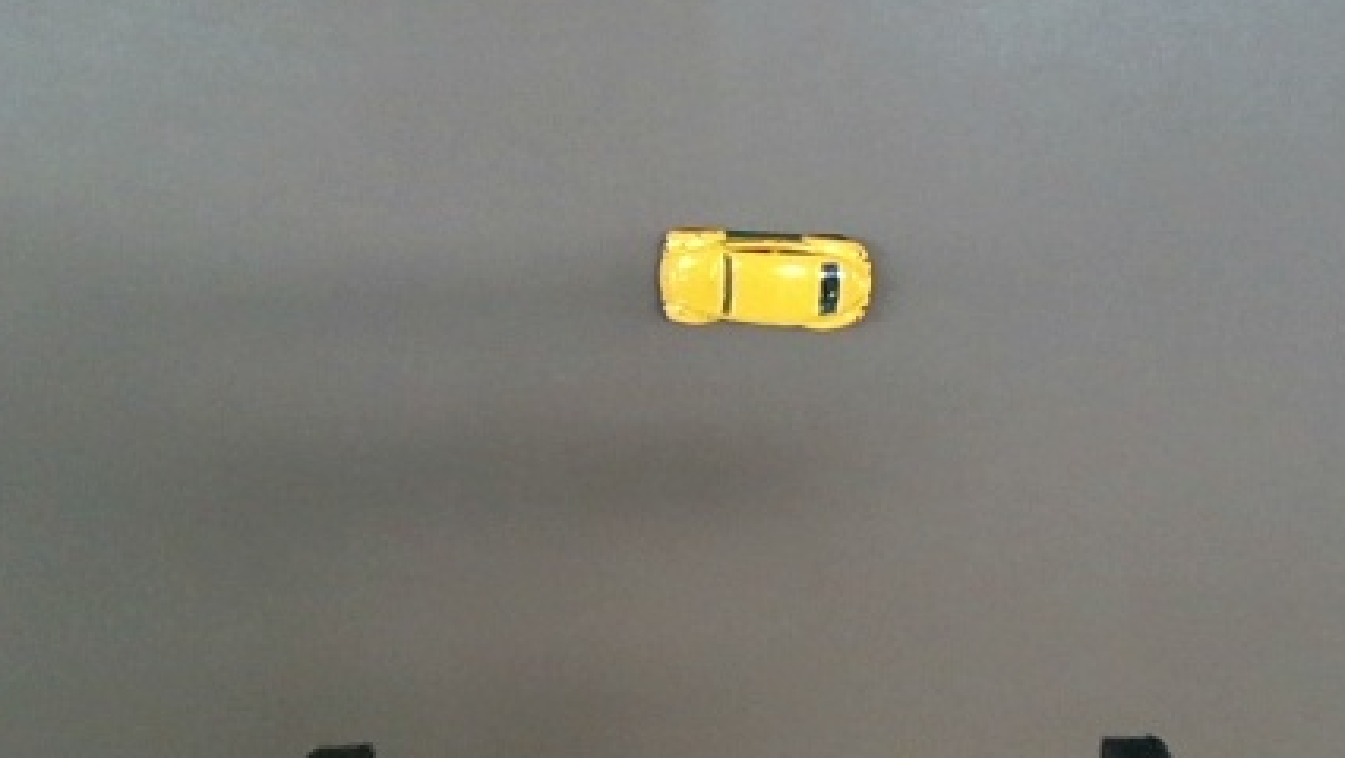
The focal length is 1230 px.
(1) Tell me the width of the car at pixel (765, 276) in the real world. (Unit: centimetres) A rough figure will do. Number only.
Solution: 4
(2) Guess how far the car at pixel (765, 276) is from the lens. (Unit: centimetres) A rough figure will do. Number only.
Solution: 59
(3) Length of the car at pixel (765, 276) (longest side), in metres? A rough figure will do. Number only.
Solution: 0.10
